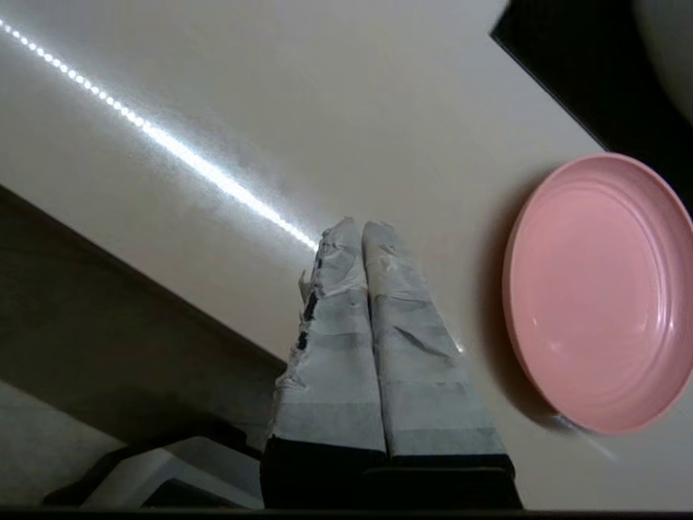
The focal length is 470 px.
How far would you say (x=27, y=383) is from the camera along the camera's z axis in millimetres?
951

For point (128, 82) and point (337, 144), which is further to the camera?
point (337, 144)

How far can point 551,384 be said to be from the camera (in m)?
0.335

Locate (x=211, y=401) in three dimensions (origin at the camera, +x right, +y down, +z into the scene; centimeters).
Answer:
(-32.8, 34.2, 110.8)

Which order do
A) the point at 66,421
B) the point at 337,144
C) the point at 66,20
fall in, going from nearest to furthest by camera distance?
the point at 66,20
the point at 337,144
the point at 66,421

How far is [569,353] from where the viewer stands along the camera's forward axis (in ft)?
1.184

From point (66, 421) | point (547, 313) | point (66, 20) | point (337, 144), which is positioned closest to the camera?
point (66, 20)

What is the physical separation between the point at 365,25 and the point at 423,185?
10.9 centimetres

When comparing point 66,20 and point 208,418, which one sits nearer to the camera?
point 66,20

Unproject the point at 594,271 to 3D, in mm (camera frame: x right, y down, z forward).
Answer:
(195, 9, 379)

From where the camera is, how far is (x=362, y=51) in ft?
0.989

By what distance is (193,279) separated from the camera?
0.818ft

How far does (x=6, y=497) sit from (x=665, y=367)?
3.779ft

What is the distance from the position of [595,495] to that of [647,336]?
0.132m

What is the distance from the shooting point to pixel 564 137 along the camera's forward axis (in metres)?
0.373

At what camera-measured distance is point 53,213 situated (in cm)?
22.3

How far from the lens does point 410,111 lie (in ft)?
1.030

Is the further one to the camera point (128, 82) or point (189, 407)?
point (189, 407)

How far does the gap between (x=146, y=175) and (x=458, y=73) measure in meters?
0.221

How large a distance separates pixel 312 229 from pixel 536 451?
232 mm

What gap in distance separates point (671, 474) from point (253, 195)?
1.374 feet

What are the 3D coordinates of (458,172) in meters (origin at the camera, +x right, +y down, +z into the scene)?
(0.077, -0.060, 0.328)

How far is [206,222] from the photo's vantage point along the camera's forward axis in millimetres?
254
